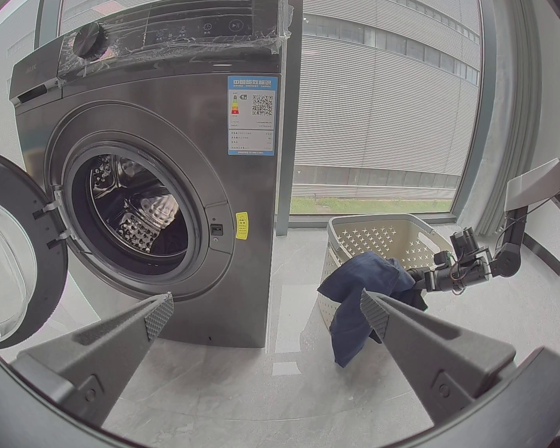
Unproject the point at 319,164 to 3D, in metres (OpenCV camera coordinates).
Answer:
(0.227, -0.327, 1.085)

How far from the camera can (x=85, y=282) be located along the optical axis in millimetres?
421

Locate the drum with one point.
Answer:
(133, 216)

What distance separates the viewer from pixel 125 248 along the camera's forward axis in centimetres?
43.7

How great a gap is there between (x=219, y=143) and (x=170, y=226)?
16.12 inches

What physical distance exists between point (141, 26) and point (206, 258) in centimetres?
40.1

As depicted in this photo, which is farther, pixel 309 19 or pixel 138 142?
pixel 309 19

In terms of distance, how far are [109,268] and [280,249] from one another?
761mm

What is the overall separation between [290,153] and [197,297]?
72.4cm

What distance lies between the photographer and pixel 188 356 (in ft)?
1.757

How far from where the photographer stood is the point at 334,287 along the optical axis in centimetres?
49.3

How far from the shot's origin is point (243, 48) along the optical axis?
188mm

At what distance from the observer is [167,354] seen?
52.4cm

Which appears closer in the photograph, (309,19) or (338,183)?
(309,19)

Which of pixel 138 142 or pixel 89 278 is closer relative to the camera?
pixel 138 142

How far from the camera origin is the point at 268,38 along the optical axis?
181 mm

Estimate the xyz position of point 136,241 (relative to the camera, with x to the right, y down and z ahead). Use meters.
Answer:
(-0.415, 0.064, 0.504)

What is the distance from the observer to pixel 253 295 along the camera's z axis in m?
0.435
